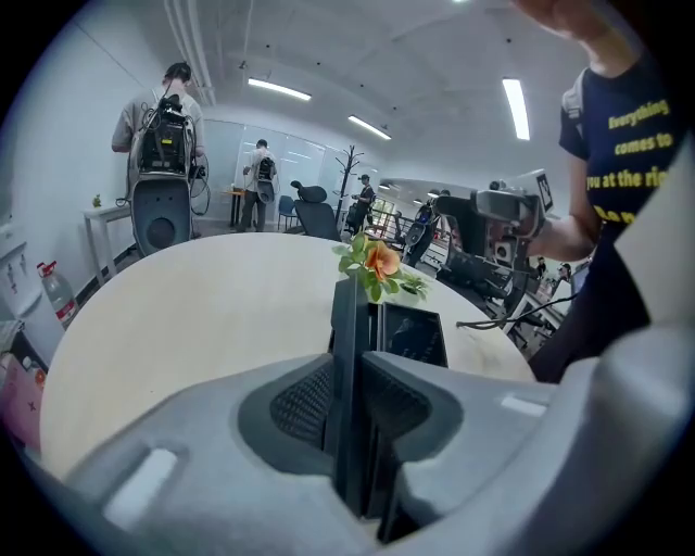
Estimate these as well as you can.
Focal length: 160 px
Does the surface at (282, 138) fall at a range of less than 660 cm from the camera? -> yes
Does the surface at (324, 220) fall at a range of less than 70 cm from the camera? -> no
Does the surface at (283, 298) fall at a range of less than 80 cm from the camera? -> yes
Does the surface at (224, 203) fall at a range of less than 200 cm from the camera? -> no
